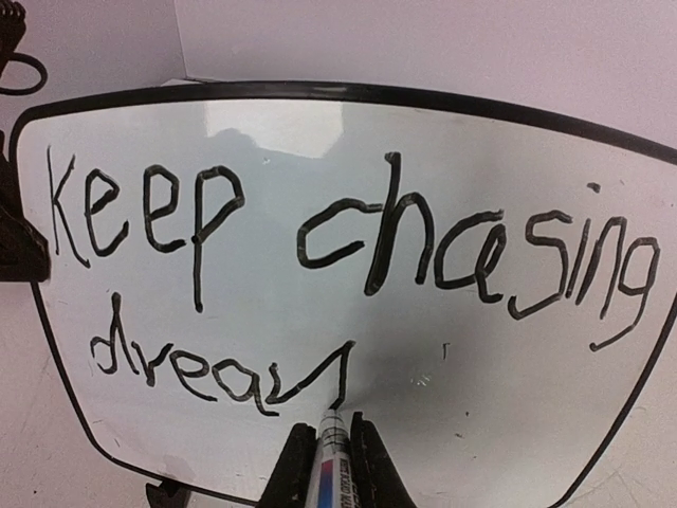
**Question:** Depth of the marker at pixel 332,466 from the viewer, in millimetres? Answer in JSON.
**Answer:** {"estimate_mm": 72}

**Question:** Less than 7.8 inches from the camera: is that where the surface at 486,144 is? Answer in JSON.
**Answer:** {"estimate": true}

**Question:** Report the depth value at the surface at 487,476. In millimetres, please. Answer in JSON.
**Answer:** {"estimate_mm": 144}

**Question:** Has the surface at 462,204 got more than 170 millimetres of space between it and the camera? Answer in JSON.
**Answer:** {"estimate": false}

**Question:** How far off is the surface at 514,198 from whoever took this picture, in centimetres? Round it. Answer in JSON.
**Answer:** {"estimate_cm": 10}

